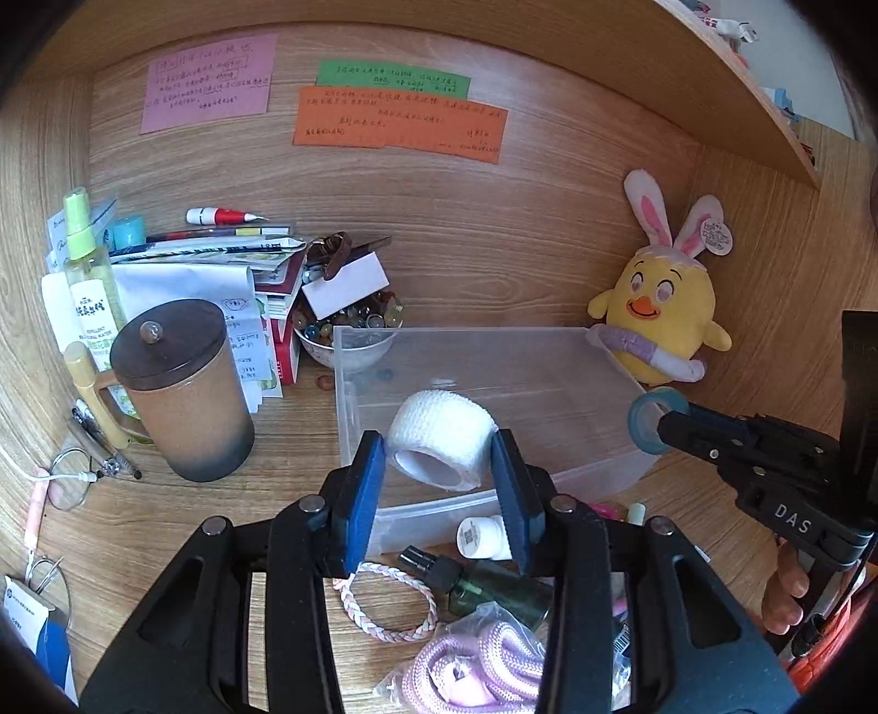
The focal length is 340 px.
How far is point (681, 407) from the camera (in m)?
0.158
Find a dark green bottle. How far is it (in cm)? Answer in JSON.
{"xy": [494, 587], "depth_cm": 15.5}
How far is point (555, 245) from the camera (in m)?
0.395
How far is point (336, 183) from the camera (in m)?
0.292
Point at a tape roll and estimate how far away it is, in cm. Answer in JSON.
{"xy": [653, 421], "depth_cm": 16.9}
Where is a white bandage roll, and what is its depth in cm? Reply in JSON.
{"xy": [441, 440], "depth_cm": 10.8}
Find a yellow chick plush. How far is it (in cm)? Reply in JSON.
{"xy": [655, 317], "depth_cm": 34.0}
